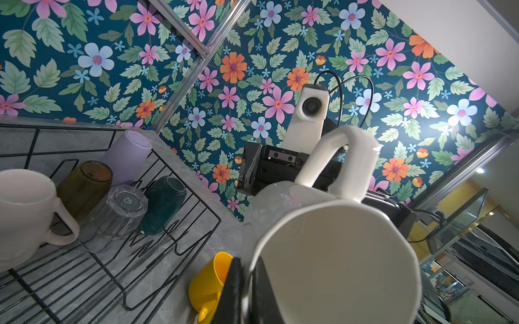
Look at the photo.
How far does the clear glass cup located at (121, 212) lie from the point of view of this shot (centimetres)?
Approximately 29.8cm
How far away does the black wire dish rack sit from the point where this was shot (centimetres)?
Approximately 33.0cm
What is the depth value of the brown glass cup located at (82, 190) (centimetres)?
Approximately 30.7cm
